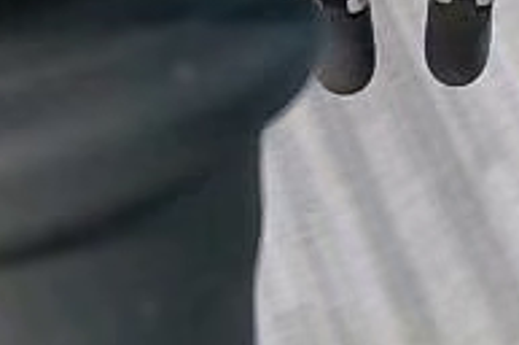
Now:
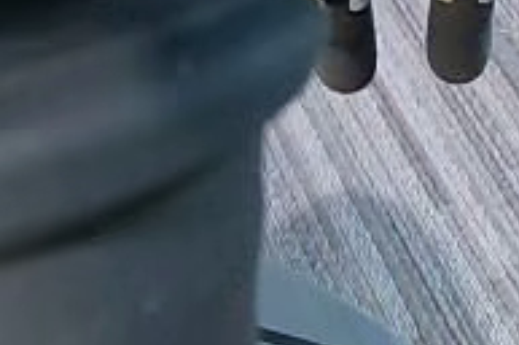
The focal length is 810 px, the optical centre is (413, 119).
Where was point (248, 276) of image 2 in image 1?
on the gripper
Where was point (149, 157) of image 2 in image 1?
on the gripper
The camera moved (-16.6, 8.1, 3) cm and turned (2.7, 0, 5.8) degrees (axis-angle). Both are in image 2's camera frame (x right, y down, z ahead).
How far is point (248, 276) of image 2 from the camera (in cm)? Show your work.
Same point in image 1: it moves with the camera, so can't triangulate
Estimated depth ≈ 6.8 cm
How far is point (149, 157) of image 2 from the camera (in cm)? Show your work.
Same point in image 1: it moves with the camera, so can't triangulate
Estimated depth ≈ 5.4 cm
